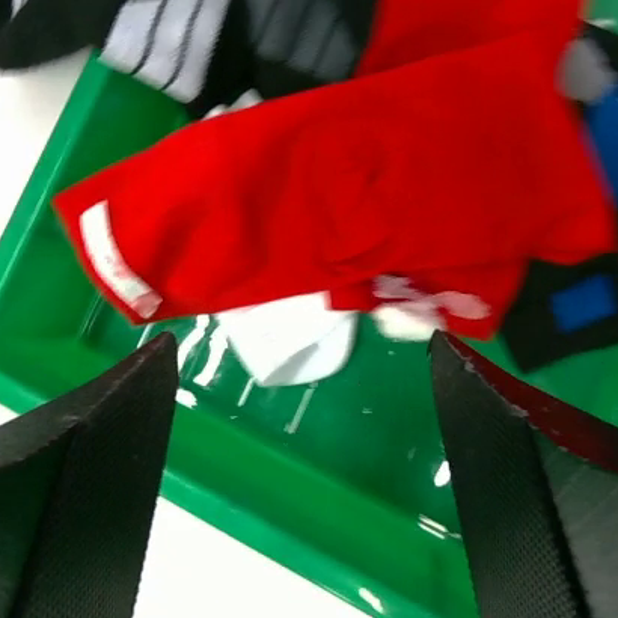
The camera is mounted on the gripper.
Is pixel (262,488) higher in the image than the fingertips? No
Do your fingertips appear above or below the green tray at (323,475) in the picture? Above
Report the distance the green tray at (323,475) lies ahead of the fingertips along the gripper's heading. 1.3cm
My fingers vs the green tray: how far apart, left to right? Right by 0.8cm
